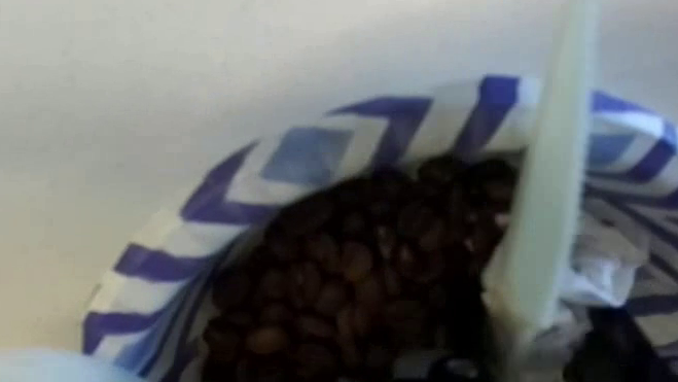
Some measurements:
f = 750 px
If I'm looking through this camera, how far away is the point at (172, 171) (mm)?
154 millimetres

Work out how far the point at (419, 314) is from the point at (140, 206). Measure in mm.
61 millimetres

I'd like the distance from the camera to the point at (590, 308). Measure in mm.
148 millimetres

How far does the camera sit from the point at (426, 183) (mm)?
149 millimetres

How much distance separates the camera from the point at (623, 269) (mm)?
145 millimetres

